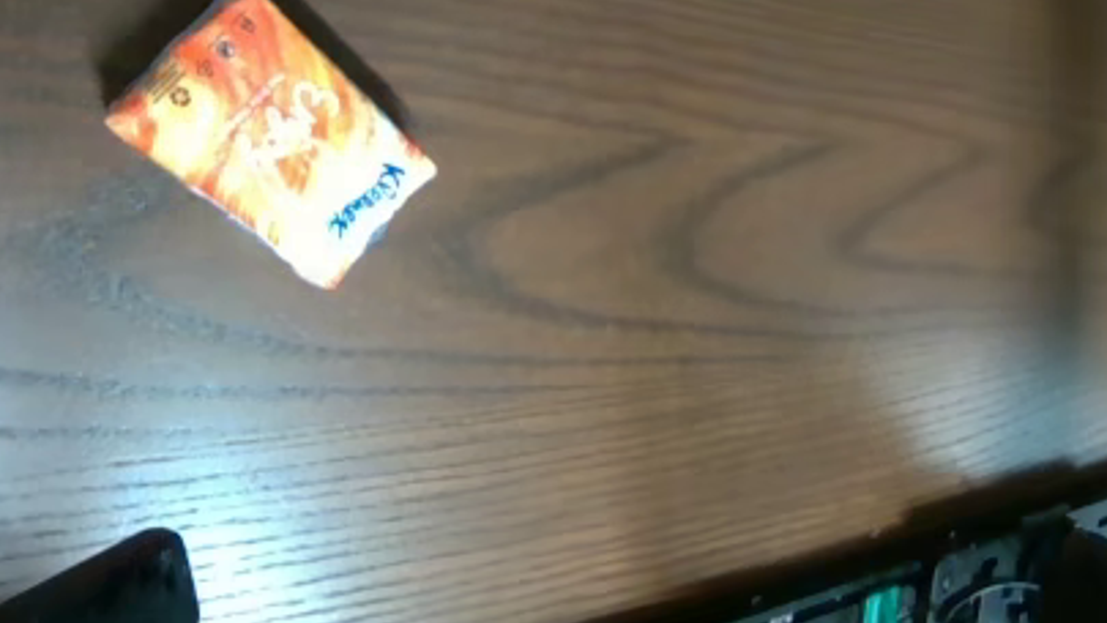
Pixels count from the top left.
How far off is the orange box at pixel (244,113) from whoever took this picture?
That's 23.3 cm.
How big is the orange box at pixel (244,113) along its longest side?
Maybe 7.3 cm.
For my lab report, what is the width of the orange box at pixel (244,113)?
roughly 4.8 cm
